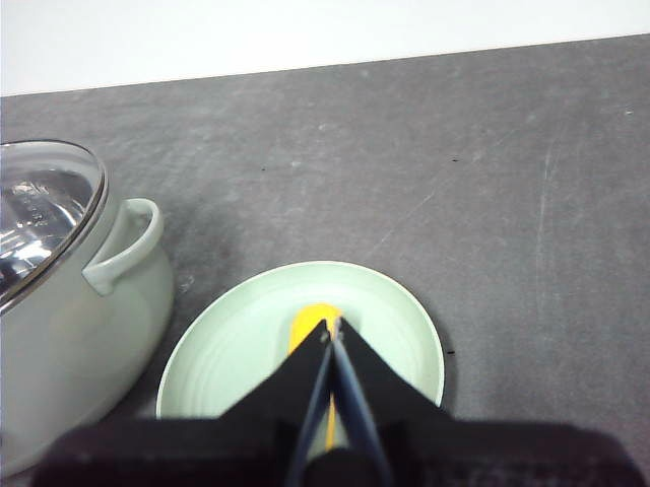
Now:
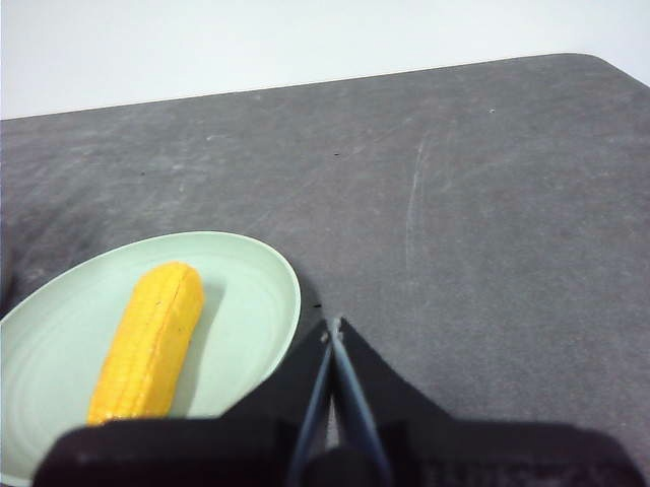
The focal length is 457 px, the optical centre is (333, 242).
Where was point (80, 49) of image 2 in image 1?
[191, 19]
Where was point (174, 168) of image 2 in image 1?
[292, 165]
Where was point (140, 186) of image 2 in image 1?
[263, 184]
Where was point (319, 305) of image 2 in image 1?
[452, 352]
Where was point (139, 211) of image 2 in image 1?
[267, 217]
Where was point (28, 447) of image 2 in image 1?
hidden
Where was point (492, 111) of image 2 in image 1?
[627, 113]
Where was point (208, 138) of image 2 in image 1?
[320, 127]
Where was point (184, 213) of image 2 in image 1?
[309, 223]
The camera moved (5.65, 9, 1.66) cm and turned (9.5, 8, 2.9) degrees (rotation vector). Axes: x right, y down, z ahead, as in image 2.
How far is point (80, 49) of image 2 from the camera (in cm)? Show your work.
Same point in image 1: (191, 19)
Lens distortion: small
Corrected for the turn = (191, 19) rotated by (-9.5, -8, -2.9) degrees = (120, 106)
Shift in y = 106 - 49 = 57 px
Pixels from centre = 106 - 242 = -136 px
Depth = (focal length * move down - pixels from centre * move ahead) / shift = (457 * 9 - (-136) * 1.66) / 57 = (4113 - (-225.76)) / 57 = 4338.76 / 57 = 76.1 cm
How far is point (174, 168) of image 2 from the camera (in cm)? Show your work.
Same point in image 1: (292, 165)
Lens distortion: small
Corrected for the turn = (292, 165) rotated by (-9.5, -8, -2.9) degrees = (225, 245)
Shift in y = 245 - 168 = 77 px
Pixels from centre = 245 - 242 = 3 px
Depth = (focal length * move down - pixels from centre * move ahead) / shift = (457 * 9 - 3 * 1.66) / 77 = (4113 - 4.98) / 77 = 4108.02 / 77 = 53.4 cm
